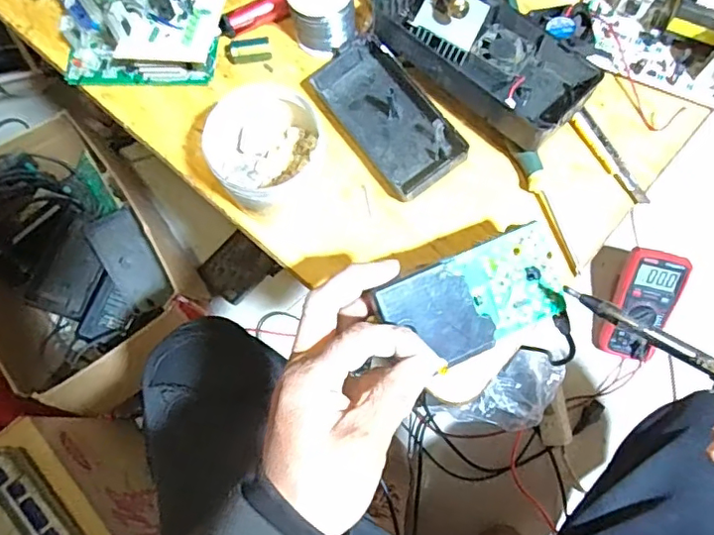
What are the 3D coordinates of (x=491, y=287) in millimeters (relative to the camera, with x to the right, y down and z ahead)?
(89, 14, 357)

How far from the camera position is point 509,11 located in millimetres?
431

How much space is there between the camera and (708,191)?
1085 millimetres

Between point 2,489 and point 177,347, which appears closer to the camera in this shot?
point 177,347

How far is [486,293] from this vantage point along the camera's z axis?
356mm

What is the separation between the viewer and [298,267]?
42.2cm

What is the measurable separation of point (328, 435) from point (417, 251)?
0.575 ft

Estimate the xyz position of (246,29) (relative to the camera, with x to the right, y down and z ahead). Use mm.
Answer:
(-92, -200, 477)

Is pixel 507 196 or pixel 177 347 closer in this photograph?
pixel 507 196

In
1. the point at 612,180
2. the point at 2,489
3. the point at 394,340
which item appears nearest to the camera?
the point at 394,340

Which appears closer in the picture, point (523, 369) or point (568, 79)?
point (568, 79)

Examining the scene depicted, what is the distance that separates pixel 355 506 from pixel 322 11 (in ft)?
1.183

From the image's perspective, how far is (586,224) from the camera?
0.413 meters

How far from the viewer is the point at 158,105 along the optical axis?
48.4 cm

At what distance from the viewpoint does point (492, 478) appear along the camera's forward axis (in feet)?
2.836

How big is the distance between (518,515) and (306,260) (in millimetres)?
649

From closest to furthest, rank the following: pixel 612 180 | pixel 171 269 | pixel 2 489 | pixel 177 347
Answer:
pixel 612 180 → pixel 177 347 → pixel 2 489 → pixel 171 269

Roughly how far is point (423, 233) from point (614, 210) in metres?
0.147

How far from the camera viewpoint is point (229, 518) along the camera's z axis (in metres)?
0.292

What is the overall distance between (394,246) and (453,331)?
0.096 metres

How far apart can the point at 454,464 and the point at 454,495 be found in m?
0.048

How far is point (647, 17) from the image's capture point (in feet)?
1.479

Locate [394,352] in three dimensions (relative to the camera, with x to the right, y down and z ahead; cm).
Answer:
(2.2, 5.0, 32.2)
